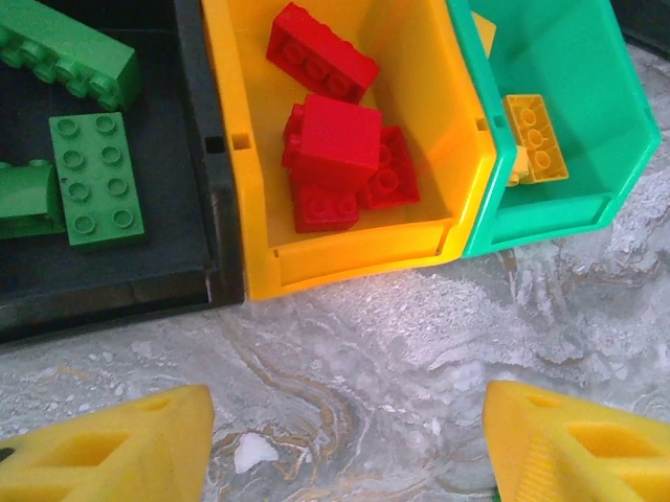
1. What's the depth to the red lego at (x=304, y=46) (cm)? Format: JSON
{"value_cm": 23.1}
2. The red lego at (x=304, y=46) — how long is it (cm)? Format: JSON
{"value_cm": 6.3}
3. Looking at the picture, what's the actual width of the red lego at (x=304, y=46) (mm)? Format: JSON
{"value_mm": 36}
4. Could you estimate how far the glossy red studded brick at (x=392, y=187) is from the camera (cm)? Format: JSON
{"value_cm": 23.6}
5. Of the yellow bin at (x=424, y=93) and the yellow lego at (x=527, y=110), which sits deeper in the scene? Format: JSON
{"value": "yellow lego"}
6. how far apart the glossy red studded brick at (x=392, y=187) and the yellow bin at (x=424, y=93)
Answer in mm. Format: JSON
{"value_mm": 54}
